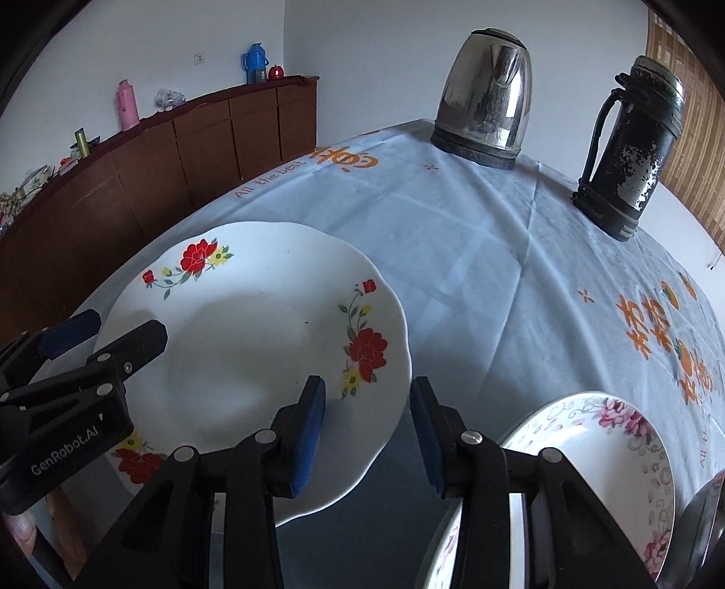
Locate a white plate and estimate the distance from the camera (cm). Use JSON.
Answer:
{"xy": [254, 345], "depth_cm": 14.9}

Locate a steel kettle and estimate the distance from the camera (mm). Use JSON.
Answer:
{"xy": [485, 95], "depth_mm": 298}

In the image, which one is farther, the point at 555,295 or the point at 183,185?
the point at 183,185

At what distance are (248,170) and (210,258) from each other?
6.467 feet

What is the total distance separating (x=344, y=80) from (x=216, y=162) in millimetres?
1108

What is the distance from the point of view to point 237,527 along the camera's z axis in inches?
1.67

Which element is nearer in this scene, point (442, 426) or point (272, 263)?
point (442, 426)

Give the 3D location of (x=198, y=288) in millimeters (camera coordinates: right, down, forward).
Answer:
(-109, -15, 158)

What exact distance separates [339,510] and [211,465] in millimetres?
67

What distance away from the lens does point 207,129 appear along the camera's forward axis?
1227mm

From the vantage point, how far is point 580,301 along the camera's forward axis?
0.197 metres

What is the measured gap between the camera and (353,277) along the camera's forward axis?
0.509 ft

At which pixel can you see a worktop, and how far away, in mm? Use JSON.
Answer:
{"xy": [476, 254], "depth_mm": 218}

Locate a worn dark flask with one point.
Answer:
[635,145]

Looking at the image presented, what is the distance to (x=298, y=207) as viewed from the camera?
0.786 ft

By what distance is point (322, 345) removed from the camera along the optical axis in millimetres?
150

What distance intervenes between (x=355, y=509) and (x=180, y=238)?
0.814ft

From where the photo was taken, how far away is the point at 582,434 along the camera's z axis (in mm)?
108

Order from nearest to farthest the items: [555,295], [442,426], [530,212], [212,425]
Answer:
[442,426] < [212,425] < [555,295] < [530,212]

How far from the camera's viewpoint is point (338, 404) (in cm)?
12.2

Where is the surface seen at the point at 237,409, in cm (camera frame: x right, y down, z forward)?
(-6.5, 5.0, 12.6)
